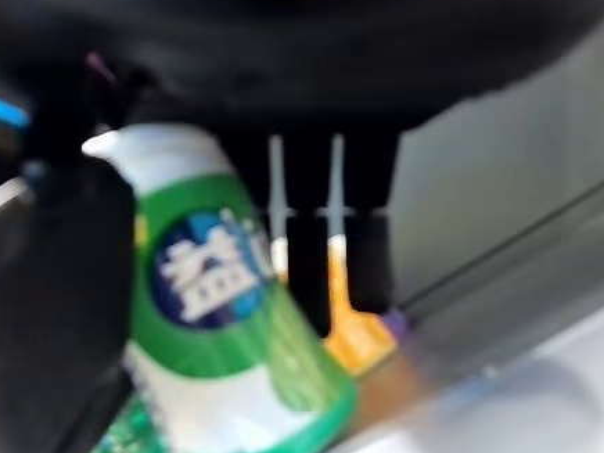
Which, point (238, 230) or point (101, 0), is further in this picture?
point (238, 230)

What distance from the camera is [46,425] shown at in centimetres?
6.4

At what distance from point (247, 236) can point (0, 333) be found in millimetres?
40

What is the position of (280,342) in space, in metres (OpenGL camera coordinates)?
(-0.004, -0.023, -0.083)

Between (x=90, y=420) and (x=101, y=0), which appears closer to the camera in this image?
(x=101, y=0)

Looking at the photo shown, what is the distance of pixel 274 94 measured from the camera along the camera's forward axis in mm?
60

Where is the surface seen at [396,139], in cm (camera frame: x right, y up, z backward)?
(2.5, 2.3, -11.2)

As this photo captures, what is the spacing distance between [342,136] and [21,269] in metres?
0.079

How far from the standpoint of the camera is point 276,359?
83 mm

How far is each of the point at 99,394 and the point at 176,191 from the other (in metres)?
0.036

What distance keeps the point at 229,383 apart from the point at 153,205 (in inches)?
1.43

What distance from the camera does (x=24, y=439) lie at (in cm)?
6.4

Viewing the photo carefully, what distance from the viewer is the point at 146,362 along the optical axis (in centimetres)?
7.7

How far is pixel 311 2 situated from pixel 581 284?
0.345 ft

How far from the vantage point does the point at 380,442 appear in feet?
0.235

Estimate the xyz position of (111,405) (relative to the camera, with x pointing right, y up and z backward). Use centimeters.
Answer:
(-3.4, -3.2, -7.4)

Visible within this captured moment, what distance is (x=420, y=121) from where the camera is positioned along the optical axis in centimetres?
7.3

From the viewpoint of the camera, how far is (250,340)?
0.260 feet

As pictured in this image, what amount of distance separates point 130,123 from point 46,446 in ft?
0.182

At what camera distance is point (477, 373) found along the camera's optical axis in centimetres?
6.7
